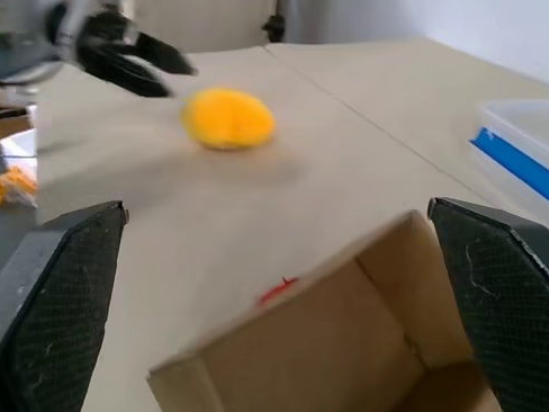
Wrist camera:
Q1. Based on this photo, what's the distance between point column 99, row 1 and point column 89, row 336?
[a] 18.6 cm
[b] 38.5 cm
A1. b

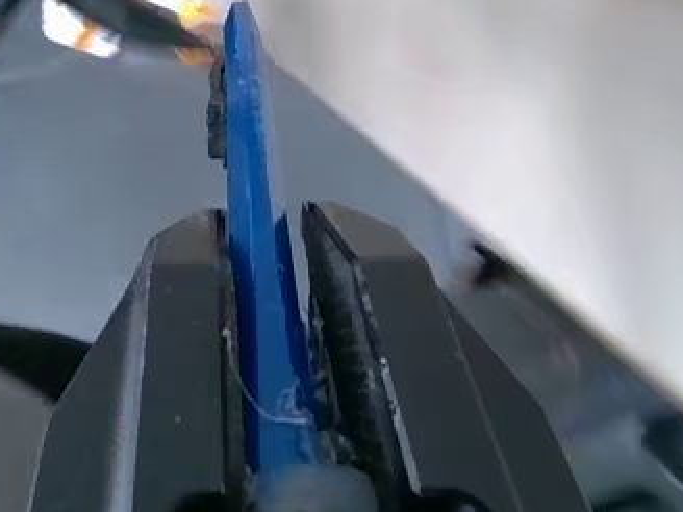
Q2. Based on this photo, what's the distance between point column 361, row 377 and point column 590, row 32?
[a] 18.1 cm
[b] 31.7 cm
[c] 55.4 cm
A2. a

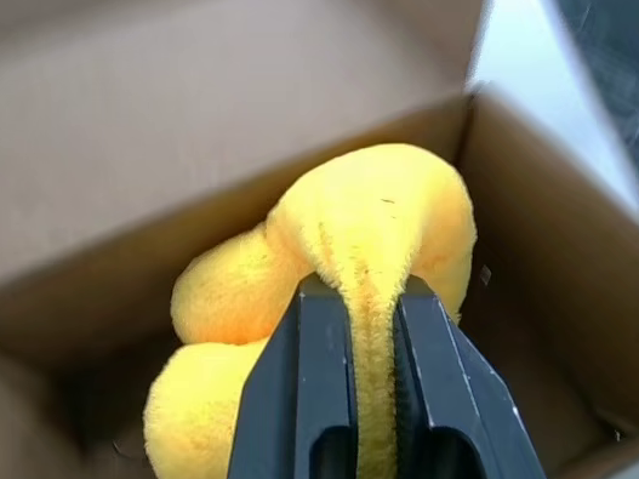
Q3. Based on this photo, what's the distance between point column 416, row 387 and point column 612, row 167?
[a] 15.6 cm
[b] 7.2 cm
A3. a

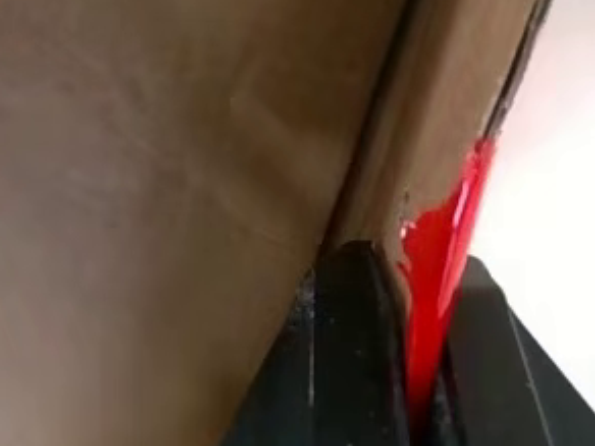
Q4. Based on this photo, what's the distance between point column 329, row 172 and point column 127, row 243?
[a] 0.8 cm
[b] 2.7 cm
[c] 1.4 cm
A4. b

